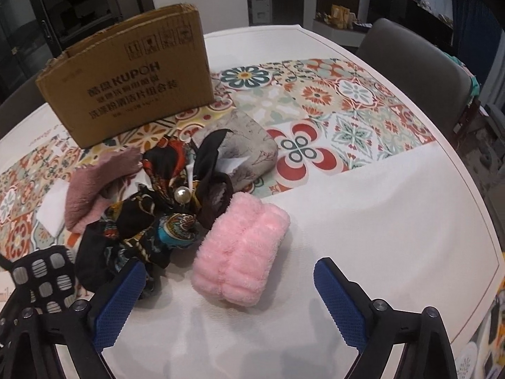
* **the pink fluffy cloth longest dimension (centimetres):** 8.2
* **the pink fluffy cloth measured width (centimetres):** 5.1
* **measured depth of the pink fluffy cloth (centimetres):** 14.2
